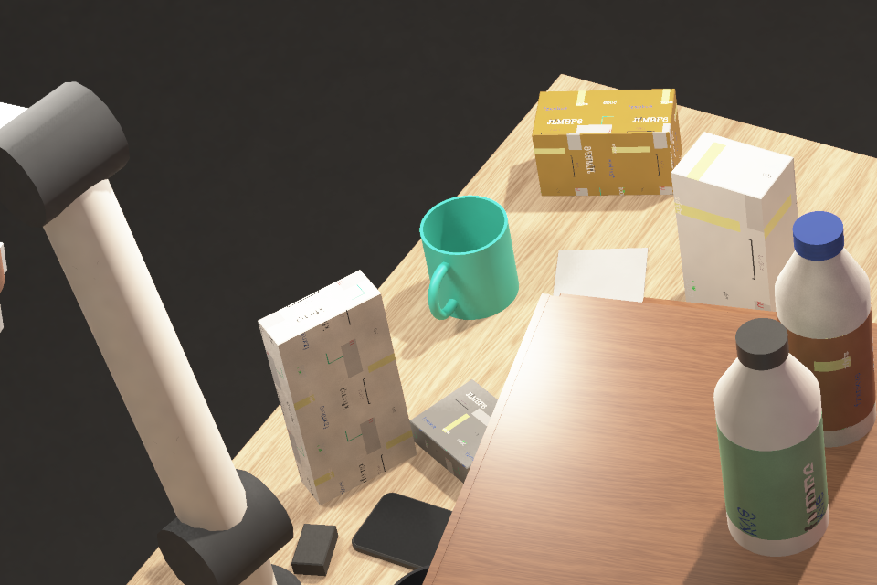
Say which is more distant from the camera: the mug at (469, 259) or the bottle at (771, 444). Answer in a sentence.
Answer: The mug is more distant.
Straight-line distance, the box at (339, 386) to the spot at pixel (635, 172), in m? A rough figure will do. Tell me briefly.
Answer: approx 0.5 m
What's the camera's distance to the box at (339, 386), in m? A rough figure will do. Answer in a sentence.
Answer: I'd say 2.3 m.
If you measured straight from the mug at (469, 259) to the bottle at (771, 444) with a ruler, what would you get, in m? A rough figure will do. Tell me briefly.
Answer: Just about 0.9 m.
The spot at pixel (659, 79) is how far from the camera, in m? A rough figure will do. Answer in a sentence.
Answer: It's about 4.1 m away.
